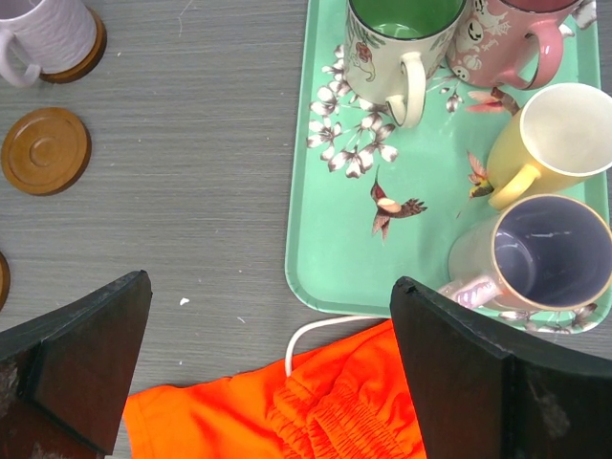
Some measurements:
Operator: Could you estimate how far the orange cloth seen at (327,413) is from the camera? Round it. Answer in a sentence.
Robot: The range from the camera to the orange cloth is 13 in.
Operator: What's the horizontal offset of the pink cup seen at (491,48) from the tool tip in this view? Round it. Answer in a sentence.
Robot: I need to move sideways to line up with the pink cup seen at (491,48), and the move is 8 in right.
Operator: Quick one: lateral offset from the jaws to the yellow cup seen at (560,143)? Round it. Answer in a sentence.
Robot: Centering the tool tip on the yellow cup seen at (560,143) calls for a sideways translation of 10 in right.
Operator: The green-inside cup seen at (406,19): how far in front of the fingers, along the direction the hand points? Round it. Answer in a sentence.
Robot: The along-axis distance from the fingertips to the green-inside cup seen at (406,19) works out to 15 in.
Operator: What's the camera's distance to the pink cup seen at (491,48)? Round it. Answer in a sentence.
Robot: The z-distance from the camera to the pink cup seen at (491,48) is 15 in.
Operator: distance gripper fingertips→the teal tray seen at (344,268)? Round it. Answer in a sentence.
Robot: Measured from the fingertips, the teal tray is 11 in away.
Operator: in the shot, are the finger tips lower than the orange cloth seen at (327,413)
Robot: No.
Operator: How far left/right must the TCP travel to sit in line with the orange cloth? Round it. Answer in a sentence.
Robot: Measured left/right from the fingertips, the orange cloth sits 2 in right.
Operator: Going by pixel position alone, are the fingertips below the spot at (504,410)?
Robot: No.
